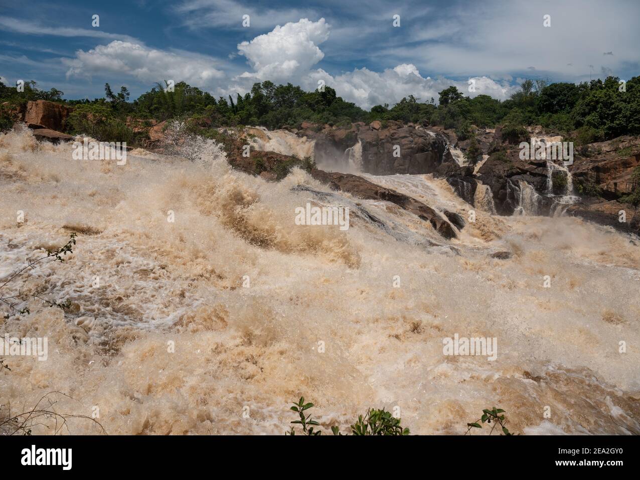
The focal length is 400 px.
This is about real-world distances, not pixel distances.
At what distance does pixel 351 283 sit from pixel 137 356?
4048mm

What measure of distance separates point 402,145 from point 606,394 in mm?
21855

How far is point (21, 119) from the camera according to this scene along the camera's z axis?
1758 centimetres

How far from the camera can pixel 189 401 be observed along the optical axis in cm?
406

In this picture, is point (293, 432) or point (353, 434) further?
point (353, 434)

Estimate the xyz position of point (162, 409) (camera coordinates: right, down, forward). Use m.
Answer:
(-1.51, 1.62, 3.80)

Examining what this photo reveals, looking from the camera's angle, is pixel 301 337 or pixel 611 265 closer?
pixel 301 337

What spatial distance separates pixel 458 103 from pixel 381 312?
115 ft

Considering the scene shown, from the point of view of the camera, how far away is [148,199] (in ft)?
28.9

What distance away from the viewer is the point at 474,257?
11.7 meters

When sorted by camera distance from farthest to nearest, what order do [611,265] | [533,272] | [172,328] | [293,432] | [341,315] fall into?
[611,265]
[533,272]
[341,315]
[172,328]
[293,432]

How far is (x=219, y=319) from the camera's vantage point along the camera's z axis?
5.83 m

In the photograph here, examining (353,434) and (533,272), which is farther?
(533,272)

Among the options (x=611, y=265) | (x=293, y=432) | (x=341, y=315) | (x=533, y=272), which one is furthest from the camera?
(x=611, y=265)

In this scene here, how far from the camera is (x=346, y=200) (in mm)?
13019

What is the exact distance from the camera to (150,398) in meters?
4.04

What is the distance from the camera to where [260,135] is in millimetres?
24833

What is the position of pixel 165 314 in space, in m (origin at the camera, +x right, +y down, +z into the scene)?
(-2.27, 1.10, 5.80)

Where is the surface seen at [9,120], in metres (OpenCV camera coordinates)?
(-12.37, -4.77, 15.80)

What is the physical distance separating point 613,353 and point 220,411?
19.3 ft

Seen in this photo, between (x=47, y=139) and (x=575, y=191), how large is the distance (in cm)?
2358

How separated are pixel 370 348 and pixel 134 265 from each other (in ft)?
13.2

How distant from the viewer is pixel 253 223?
9.17 m
